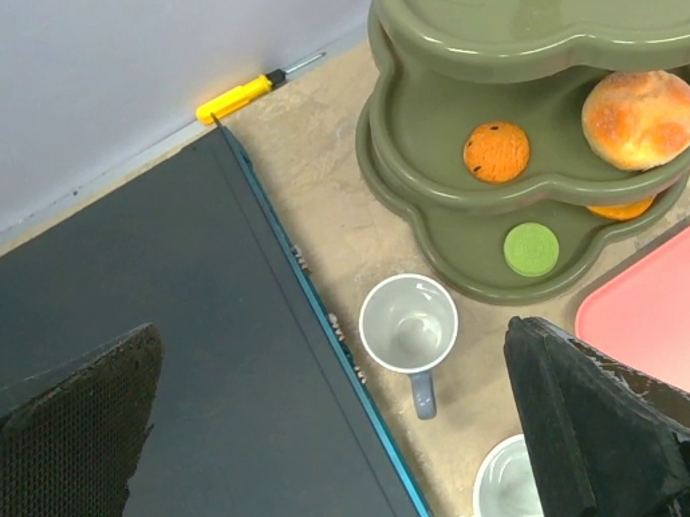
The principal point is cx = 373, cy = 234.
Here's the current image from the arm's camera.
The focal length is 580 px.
Estimate the position of the browned bun with respect to the gripper's fingertips: three numbers x, y, z in centimeters, camera axes x right, y down, z forward.
Answer: (16.1, -9.1, 18.0)
Using camera axes x right, y down, z forward, what displacement in centimeters would take the gripper's fingertips to the grey mug?
Answer: (3.3, 3.9, 25.8)
